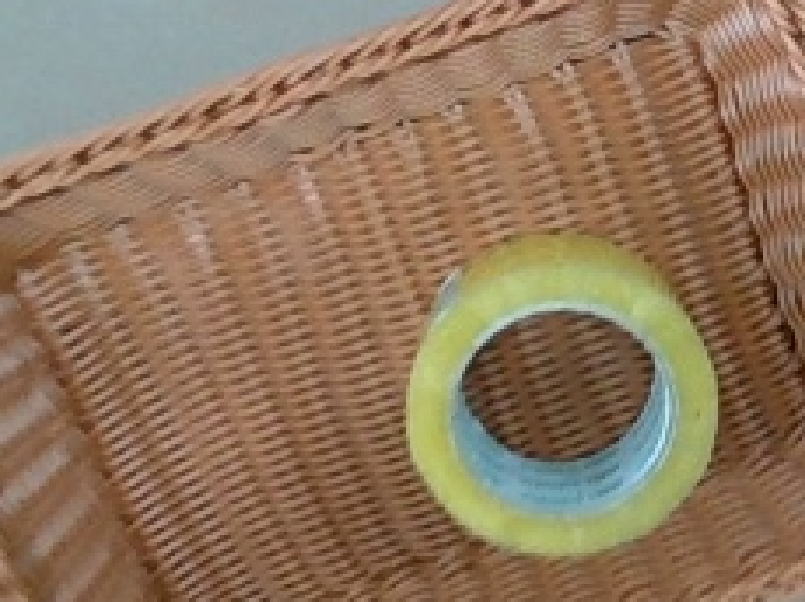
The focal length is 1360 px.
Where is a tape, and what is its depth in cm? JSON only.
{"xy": [558, 509], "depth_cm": 48.2}
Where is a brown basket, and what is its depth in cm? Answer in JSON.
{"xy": [145, 334], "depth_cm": 51.7}
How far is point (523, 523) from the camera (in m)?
0.478
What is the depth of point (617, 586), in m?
0.505
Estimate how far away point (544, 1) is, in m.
0.449
